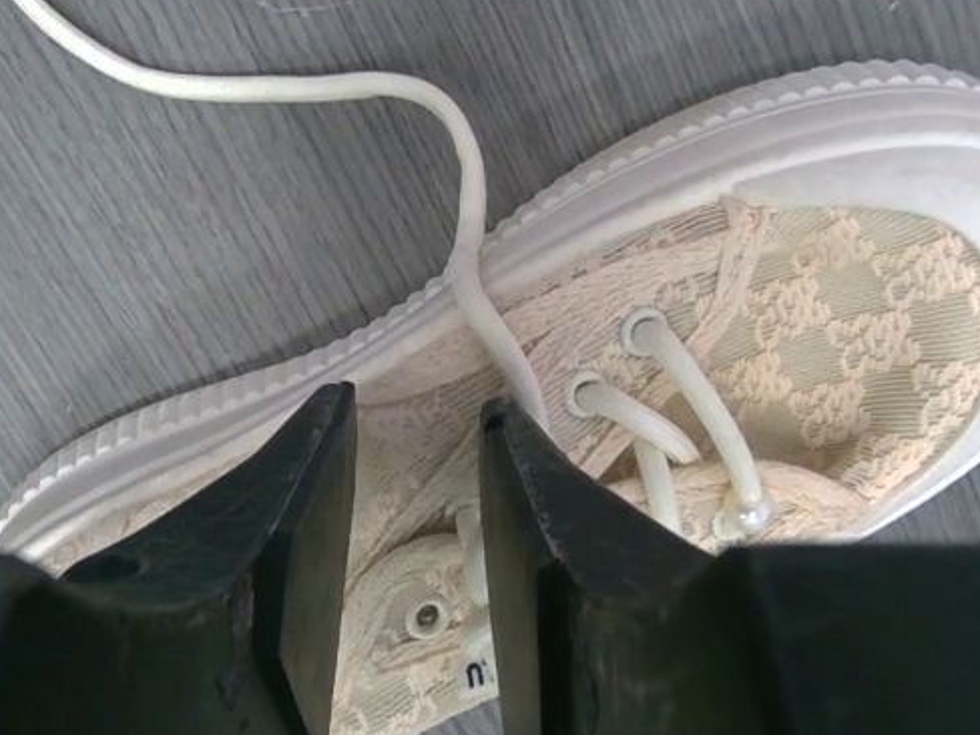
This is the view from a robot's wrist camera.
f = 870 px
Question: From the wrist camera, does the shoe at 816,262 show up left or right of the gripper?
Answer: right

